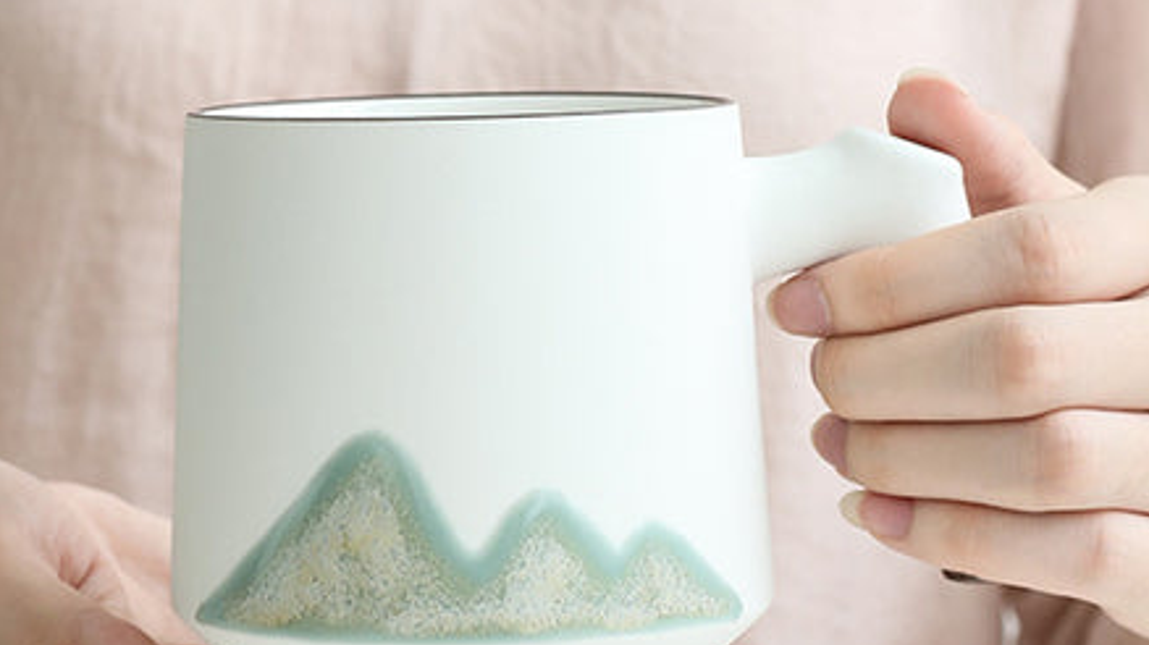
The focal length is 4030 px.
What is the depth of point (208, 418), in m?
0.65
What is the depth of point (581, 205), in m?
0.62
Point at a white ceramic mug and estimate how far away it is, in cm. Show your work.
Pixel: (489, 394)
Endpoints: (198, 622), (882, 135)
Size in the image = sqrt((882 - 198)^2 + (622 - 135)^2) = 840 px
True size ≈ 13.3 cm
Depth = focal length * true size / size in the image = 4030 * 13.3 / 840 = 63.8 cm
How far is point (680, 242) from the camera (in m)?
0.63
